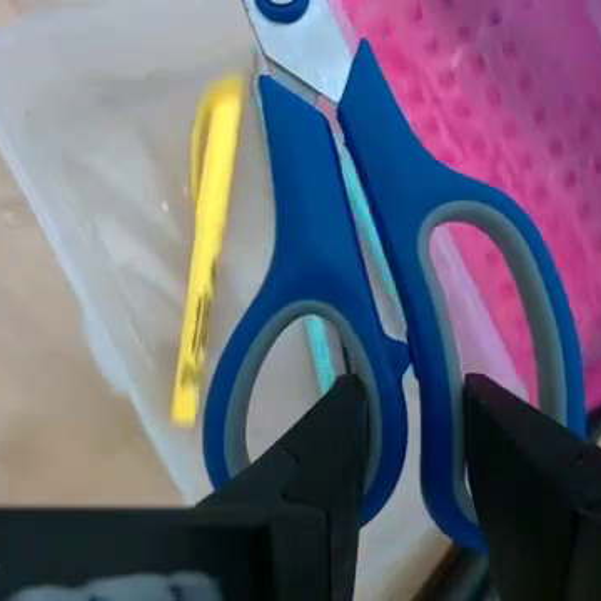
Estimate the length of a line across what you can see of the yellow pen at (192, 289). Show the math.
Real size ≈ 13.7 cm
Edges: (174, 420), (223, 78)
Size in the image = √((223 − 174)² + (420 − 78)²) = 345 px
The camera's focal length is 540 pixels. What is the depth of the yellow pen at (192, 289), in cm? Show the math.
Depth = focal length × real size ÷ size in the image = 540 × 13.7 ÷ 345 = 21.4 cm
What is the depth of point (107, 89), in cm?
20.7
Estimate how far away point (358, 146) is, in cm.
10.2
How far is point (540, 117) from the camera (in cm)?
25.4
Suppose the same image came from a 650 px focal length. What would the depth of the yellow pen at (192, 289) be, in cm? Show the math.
Depth = focal length × real size ÷ size in the image = 650 × 13.7 ÷ 345 = 25.8 cm
